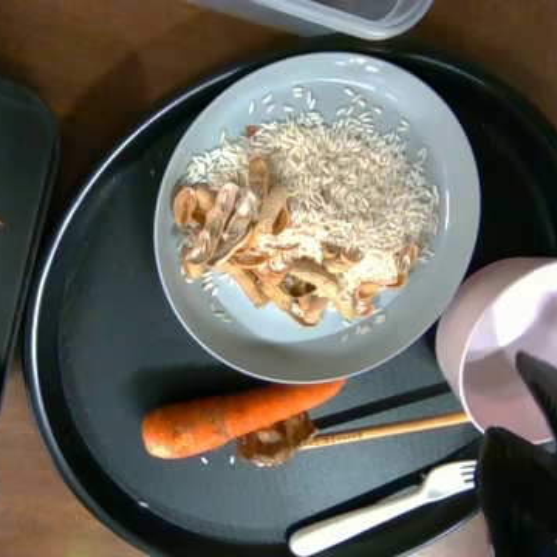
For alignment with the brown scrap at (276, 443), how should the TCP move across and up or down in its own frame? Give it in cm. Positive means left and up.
-2.5, -16.2
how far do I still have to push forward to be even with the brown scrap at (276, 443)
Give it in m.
0.170
